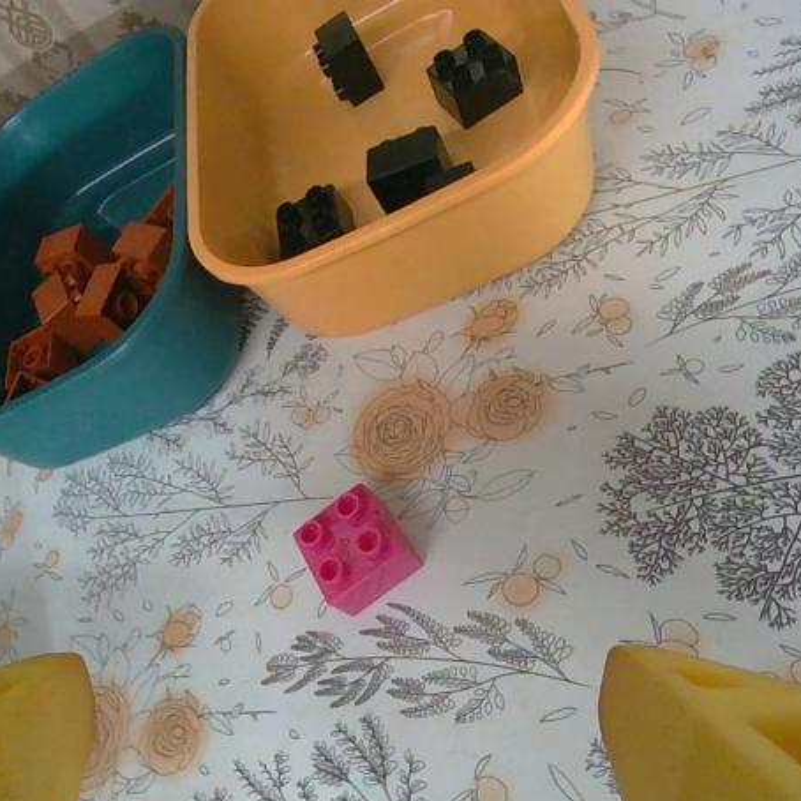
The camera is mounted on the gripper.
Operator: Which way should I slide the crop box to centre the orange-brown lego at (73, 251), left or right?
Robot: left
Operator: Would the orange-brown lego at (73, 251) be cut away before the middle if you cropped the photo bit by bit from its left side?
Robot: yes
